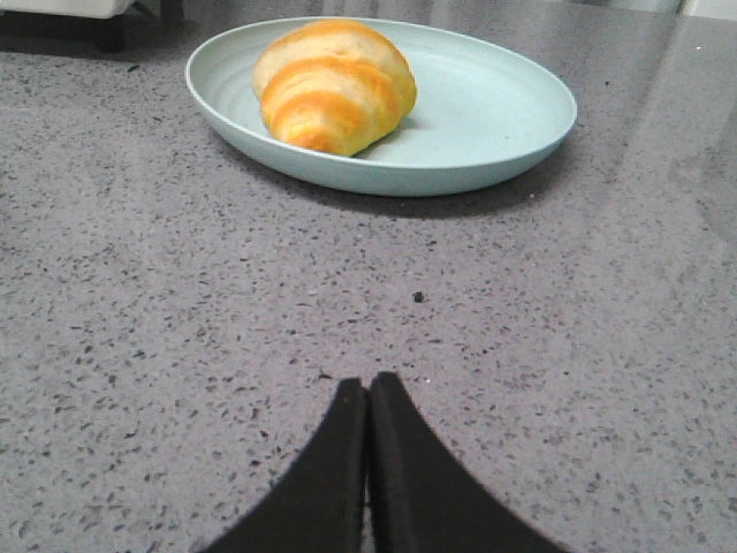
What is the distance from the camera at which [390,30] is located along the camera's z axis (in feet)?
1.241

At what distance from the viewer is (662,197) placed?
0.899ft

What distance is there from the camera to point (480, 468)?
0.150 m

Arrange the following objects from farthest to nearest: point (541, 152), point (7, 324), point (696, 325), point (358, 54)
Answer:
point (358, 54) → point (541, 152) → point (696, 325) → point (7, 324)

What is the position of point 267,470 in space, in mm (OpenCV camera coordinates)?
(-27, 52, 143)

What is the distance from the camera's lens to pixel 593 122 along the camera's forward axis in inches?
13.46

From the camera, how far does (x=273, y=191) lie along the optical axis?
9.78 inches

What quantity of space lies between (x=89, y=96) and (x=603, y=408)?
0.957 ft

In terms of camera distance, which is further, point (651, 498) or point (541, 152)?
point (541, 152)

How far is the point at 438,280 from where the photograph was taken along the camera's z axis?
0.209 metres

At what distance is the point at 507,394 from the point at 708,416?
6.1 centimetres

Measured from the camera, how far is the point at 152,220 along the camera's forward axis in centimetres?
22.2

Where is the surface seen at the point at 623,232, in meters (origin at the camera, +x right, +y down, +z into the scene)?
(0.109, -0.014, 0.247)

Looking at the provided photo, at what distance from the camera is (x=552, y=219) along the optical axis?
0.250 metres

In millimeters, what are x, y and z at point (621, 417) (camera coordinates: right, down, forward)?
(73, 45, 167)

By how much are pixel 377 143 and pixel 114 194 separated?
12.5cm

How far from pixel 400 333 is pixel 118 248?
0.354 ft

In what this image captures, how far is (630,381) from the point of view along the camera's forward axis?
0.178m

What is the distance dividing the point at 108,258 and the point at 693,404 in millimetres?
199

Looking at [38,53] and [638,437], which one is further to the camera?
[38,53]

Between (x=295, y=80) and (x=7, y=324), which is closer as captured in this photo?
(x=7, y=324)

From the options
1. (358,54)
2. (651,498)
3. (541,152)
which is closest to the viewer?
(651,498)

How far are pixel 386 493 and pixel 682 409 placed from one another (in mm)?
134
